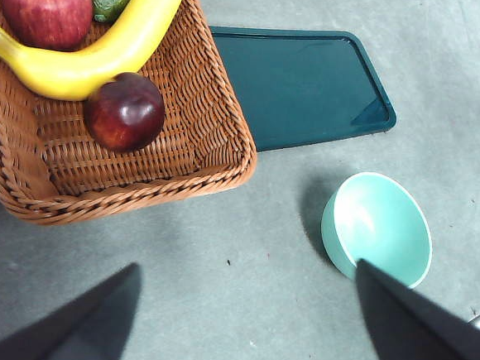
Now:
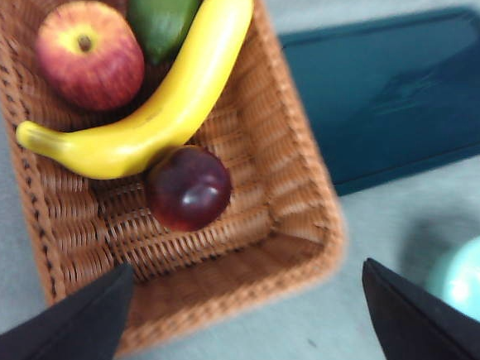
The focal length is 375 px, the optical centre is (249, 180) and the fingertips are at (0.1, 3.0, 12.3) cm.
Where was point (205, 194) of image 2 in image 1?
[143, 107]
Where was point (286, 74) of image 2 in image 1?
[212, 38]
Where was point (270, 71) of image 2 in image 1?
[199, 33]
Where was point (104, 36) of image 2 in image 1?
out of view
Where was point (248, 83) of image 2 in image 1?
[180, 47]
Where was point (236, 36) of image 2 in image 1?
[172, 2]
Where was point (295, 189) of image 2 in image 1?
[218, 126]
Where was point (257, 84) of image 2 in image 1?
[188, 46]
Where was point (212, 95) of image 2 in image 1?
[152, 42]
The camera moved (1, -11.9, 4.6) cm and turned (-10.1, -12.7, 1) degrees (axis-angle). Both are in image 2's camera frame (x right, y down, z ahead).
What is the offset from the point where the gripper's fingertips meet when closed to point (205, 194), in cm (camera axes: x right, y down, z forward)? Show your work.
Match in image 1: (143, 107)
Lens distortion: small
Without the rotation = (143, 107) rotated by (10.1, 12.7, -1) degrees = (224, 40)
Parallax in y = 40 - 194 = -154 px
Pixels from centre = 40 - 180 = -140 px
Depth = (focal length * move down - pixels from centre * move ahead) / parallax = (375 * (-11.9) - (-140) * 4.6) / (-154) = (-4462.5 - (-644)) / (-154) = -3818.5 / (-154) = 24.8 cm
Right of the camera = (x - centre x) * depth / focal length = (205 - 249) * 24.8 / 375 = -2.9 cm
Down from the camera = (y - centre y) * depth / focal length = (194 - 180) * 24.8 / 375 = 0.9 cm
From the fingertips = (right, down, depth) - fingertips = (-2.9, 0.9, 24.8) - (0.1, 3.0, 12.3) = (-3.0, -2.1, 12.5) cm
If I closed now, would that point be between the fingertips? no
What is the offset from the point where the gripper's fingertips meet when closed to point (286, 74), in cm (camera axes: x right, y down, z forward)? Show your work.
Match in image 1: (212, 38)
Lens distortion: small
Without the rotation = (212, 38) rotated by (10.1, 12.7, -1) degrees = (293, -44)
Parallax in y = -44 - 74 = -118 px
Pixels from centre = -44 - 180 = -224 px
Depth = (focal length * move down - pixels from centre * move ahead) / parallax = (375 * (-11.9) - (-224) * 4.6) / (-118) = (-4462.5 - (-1030.4)) / (-118) = -3432.1 / (-118) = 29.1 cm
Right of the camera = (x - centre x) * depth / focal length = (286 - 249) * 29.1 / 375 = 2.9 cm
Down from the camera = (y - centre y) * depth / focal length = (74 - 180) * 29.1 / 375 = -8.2 cm
From the fingertips = (right, down, depth) - fingertips = (2.9, -8.2, 29.1) - (0.1, 3.0, 12.3) = (2.8, -11.2, 16.8) cm
If I closed now, would that point be between the fingertips? no
